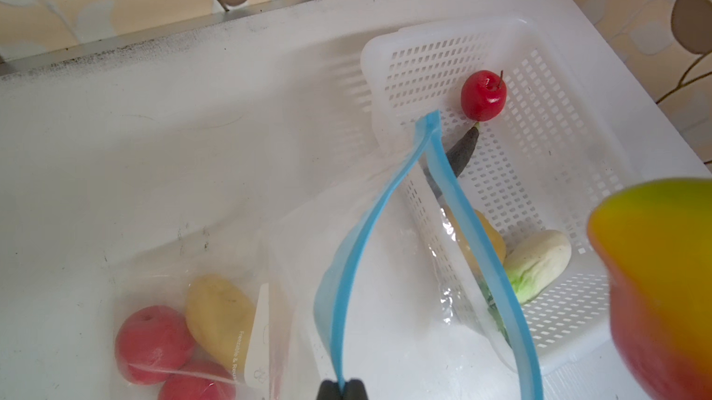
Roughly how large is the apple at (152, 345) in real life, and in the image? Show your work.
Real size: about 6.0 cm
Opposite edges: (136, 311), (167, 377)
Size in pixels = sqrt((167 - 136)^2 + (377 - 311)^2) = 73 px
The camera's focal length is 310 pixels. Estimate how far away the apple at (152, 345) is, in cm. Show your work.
Distance = focal length * real size / size in pixels = 310 * 6.0 / 73 = 25.5 cm
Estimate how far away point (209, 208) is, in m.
0.35
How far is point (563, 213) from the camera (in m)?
0.42
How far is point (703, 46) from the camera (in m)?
0.54
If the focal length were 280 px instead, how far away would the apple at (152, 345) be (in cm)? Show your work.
Distance = focal length * real size / size in pixels = 280 * 6.0 / 73 = 23.0 cm
